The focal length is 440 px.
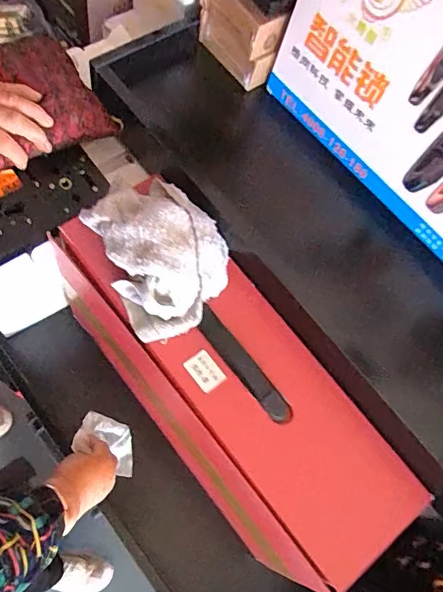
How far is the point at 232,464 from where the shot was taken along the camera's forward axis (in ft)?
1.436

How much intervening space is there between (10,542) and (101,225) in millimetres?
328

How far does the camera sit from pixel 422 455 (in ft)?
1.514

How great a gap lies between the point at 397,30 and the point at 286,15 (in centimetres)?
16.7

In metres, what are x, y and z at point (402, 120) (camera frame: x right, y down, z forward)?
(0.189, -0.182, 0.514)

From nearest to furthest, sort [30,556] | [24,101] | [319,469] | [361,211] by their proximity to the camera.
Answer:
[30,556] → [319,469] → [24,101] → [361,211]

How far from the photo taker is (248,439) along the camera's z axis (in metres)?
0.443

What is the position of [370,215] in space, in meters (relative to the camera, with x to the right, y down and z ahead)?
(0.196, -0.104, 0.630)

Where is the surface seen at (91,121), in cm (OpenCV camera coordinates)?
(-16.2, -21.1, 55.2)

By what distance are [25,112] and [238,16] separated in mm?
283

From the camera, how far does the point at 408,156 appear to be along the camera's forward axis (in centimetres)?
53.2

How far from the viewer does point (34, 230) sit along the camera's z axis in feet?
1.661

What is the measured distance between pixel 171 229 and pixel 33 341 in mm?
393

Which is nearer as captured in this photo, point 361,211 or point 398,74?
point 398,74

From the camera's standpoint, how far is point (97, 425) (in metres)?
0.643

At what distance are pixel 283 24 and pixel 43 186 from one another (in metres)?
0.357

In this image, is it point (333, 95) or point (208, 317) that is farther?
point (333, 95)

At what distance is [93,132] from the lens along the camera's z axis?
55.9 cm

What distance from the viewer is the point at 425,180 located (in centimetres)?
53.0

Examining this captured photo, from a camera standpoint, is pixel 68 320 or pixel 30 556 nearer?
pixel 30 556

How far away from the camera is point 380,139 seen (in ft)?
1.795

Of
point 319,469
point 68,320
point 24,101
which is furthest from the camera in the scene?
point 68,320
